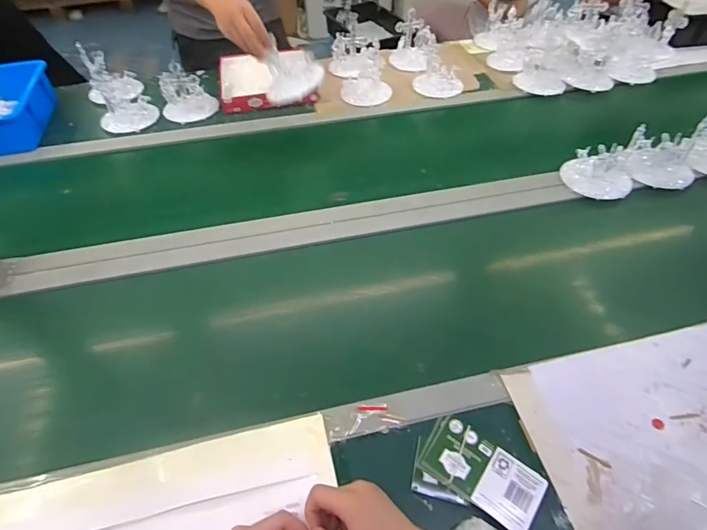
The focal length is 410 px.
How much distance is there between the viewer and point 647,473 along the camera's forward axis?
45.7 centimetres

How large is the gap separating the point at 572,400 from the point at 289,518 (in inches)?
15.59

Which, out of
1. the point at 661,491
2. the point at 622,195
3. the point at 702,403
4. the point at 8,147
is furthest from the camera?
the point at 8,147

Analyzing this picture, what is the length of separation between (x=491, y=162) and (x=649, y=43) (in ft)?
2.377

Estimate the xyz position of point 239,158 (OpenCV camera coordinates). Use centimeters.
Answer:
(-22.4, -20.8, 79.6)

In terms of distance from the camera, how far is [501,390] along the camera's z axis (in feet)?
1.810

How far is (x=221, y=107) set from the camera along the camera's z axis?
101.0 centimetres

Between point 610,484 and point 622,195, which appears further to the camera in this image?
point 622,195

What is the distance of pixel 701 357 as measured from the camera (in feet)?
1.902

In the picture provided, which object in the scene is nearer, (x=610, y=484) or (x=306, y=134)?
(x=610, y=484)

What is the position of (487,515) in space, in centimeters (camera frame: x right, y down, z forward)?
(14.8, 27.7, 44.9)

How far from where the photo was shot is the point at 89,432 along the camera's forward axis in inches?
44.01

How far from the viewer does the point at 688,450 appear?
0.490 m

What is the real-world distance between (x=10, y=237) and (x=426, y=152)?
0.929 m

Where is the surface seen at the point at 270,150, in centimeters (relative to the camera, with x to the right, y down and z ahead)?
(-16.5, -22.7, 80.4)

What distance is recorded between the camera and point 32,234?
89.9cm

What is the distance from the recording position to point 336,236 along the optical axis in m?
0.771

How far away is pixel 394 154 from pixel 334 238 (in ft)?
0.831

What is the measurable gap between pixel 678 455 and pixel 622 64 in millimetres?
989

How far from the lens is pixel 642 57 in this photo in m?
1.068

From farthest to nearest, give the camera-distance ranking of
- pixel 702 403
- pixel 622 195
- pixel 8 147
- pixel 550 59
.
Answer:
pixel 550 59 > pixel 8 147 > pixel 622 195 > pixel 702 403

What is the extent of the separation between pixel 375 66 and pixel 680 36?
0.896 m

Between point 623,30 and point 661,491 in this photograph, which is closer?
point 661,491
